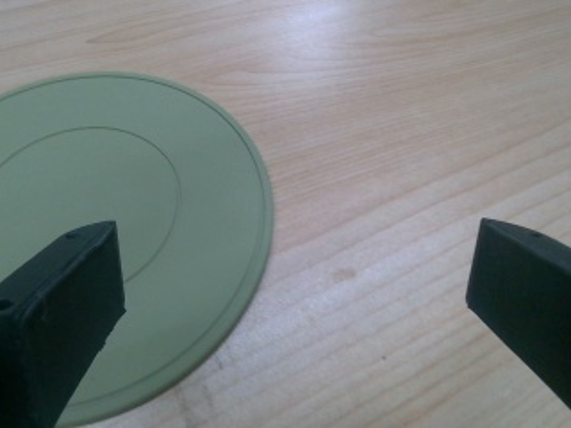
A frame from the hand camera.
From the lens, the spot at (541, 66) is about 23.6 centimetres away.
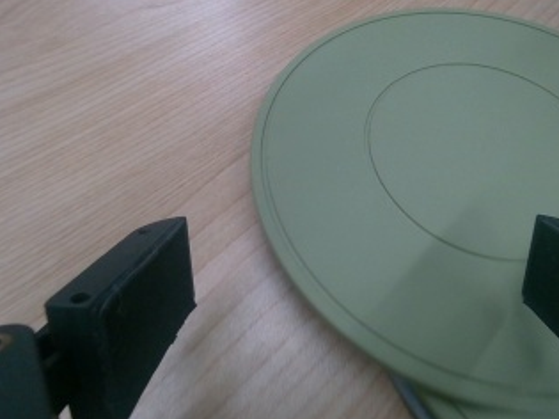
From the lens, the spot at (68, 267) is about 12.6 centimetres away.
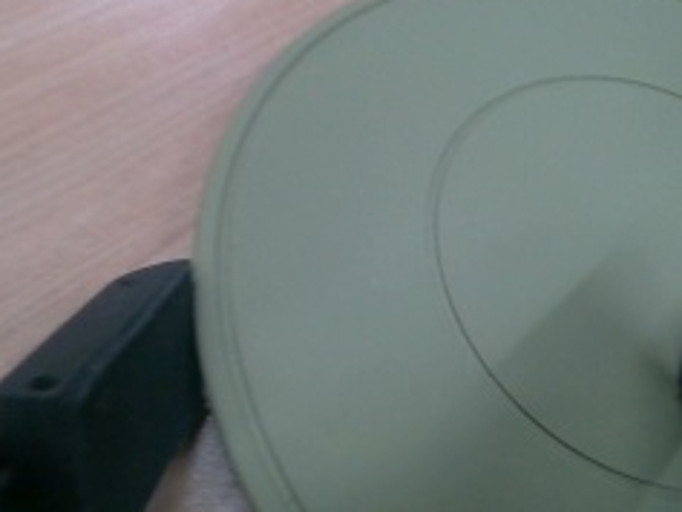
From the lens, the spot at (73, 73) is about 13.2 centimetres away.
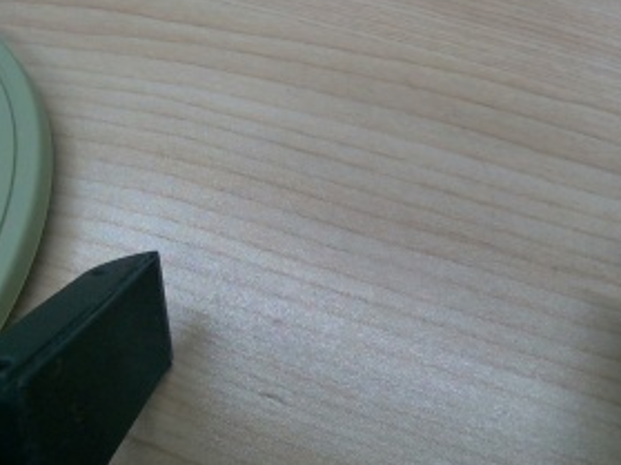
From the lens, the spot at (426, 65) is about 12.9 centimetres away.
